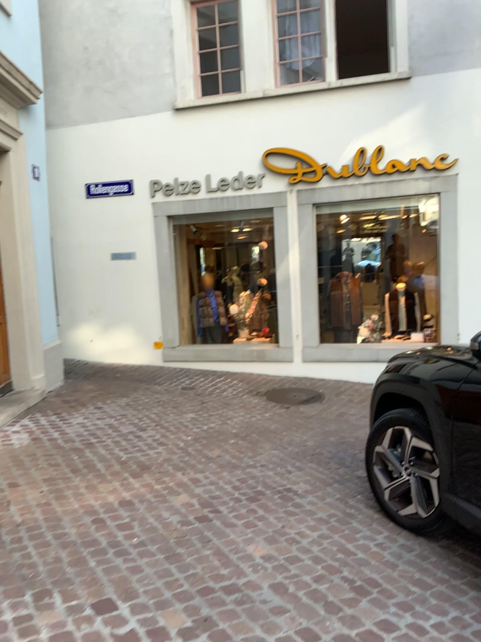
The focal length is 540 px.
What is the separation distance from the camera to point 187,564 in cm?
258

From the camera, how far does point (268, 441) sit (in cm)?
463

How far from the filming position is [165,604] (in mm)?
2270

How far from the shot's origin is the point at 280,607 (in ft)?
7.56

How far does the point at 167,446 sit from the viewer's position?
433 cm

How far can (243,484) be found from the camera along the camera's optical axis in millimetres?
3654

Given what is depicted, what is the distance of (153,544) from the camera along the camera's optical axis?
2752mm

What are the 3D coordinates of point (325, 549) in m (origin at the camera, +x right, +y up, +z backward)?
(0.44, -1.21, -2.83)

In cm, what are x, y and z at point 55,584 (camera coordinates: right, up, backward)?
(-82, -117, -236)

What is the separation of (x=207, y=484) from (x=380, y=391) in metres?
1.31

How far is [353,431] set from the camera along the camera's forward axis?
499 cm

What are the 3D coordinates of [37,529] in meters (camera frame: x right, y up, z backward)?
(-1.08, -1.11, -2.85)

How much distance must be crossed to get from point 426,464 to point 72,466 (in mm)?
2360

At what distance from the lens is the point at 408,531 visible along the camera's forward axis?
308 centimetres

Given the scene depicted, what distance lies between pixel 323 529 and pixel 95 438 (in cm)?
216
